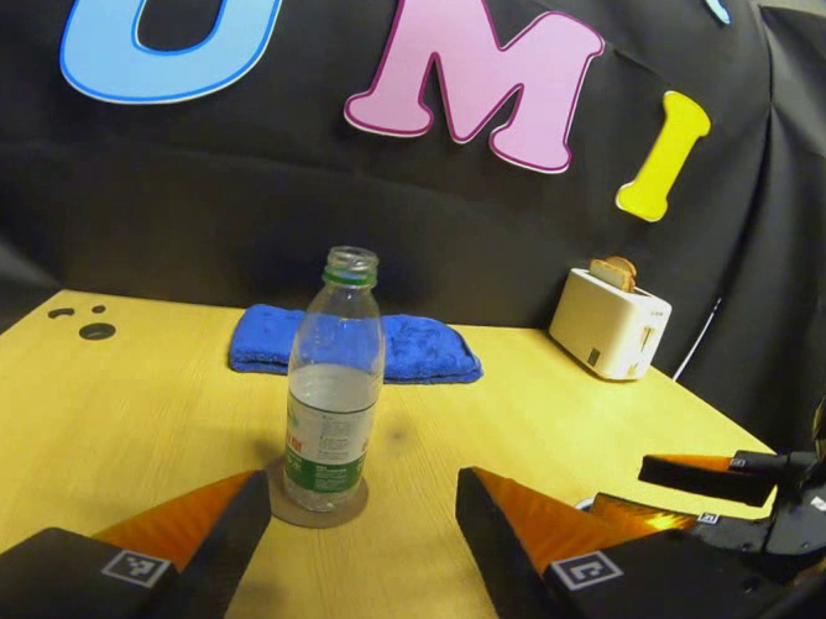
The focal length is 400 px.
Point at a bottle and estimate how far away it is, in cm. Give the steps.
Position in the image: (336, 353)
Edge pixels: (288, 374), (381, 384)
Apparent size = sqrt((381 - 288)^2 + (384 - 374)^2) = 94 px
Real size: about 5.6 cm
Depth = focal length * real size / apparent size = 400 * 5.6 / 94 = 23.8 cm
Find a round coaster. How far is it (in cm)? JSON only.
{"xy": [293, 514], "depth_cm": 25.0}
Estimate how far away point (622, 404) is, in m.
0.48
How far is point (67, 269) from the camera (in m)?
0.48
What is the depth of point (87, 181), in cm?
40.8
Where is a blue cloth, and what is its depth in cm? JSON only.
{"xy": [430, 356], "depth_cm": 49.5}
